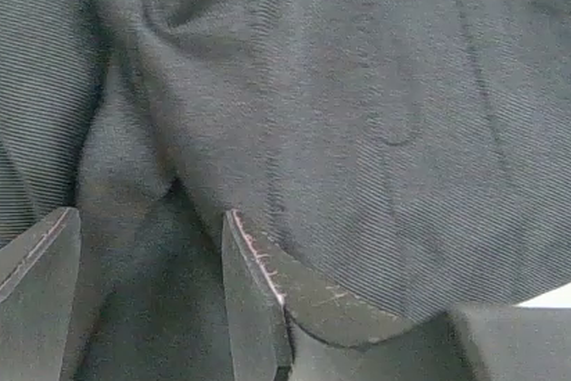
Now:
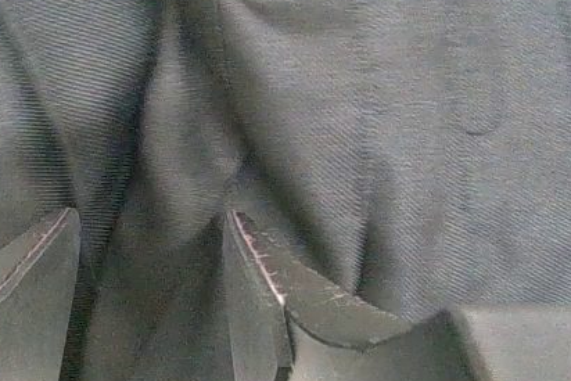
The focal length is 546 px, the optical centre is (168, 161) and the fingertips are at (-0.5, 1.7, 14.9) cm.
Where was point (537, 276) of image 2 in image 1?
[464, 273]
